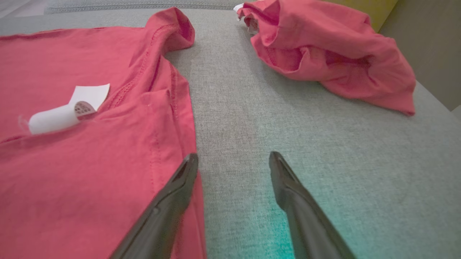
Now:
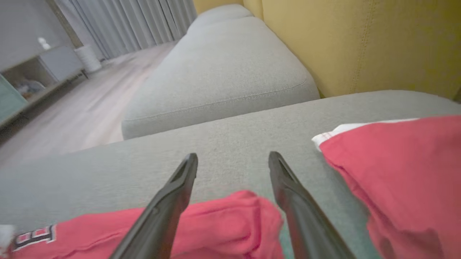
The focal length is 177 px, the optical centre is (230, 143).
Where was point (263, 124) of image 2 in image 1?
[198, 9]
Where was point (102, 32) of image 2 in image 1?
out of view
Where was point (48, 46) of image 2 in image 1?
out of view
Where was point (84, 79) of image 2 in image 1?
out of view
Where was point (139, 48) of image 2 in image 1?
out of view
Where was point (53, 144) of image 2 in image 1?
out of view
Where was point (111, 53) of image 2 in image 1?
out of view
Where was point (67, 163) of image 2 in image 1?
out of view
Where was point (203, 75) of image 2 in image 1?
out of view
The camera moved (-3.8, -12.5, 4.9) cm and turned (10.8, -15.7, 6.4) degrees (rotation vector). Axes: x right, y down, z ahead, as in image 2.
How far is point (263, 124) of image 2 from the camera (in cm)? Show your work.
Match in image 1: (198, 9)
Lens distortion: small
With the camera's turn undone = (198, 9) rotated by (-10.8, 15.7, -6.4) degrees = (237, 59)
Disparity in y = 59 − 124 = -65 px
Pixels from centre = 59 − 143 = -84 px
Depth = (focal length × move down − pixels from centre × move ahead) ÷ disparity = (177 × (-12.5) − (-84) × 4.9) ÷ (-65) = (-2212.5 − (-411.6)) ÷ (-65) = -1800.9 ÷ (-65) = 27.7 cm
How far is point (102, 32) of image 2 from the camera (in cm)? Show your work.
Match in image 1: out of view, so can't triangulate
Depth ≈ 300.9 cm
